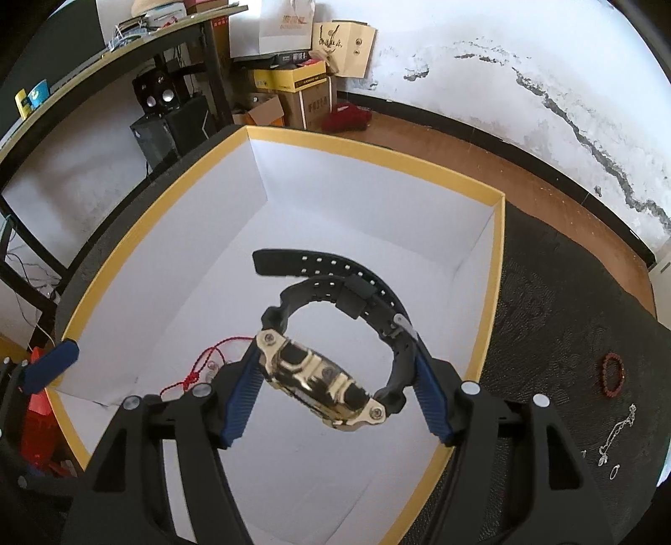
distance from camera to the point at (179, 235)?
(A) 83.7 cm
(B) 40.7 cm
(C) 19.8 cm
(C)
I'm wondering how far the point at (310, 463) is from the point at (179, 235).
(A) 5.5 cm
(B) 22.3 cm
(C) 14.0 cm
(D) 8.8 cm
(B)
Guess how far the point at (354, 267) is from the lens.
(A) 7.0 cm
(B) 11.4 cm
(B)
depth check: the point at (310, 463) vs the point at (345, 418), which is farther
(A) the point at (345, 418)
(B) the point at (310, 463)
(B)
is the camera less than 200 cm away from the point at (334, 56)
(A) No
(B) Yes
(B)
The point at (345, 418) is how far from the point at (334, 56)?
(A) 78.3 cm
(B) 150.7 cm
(B)
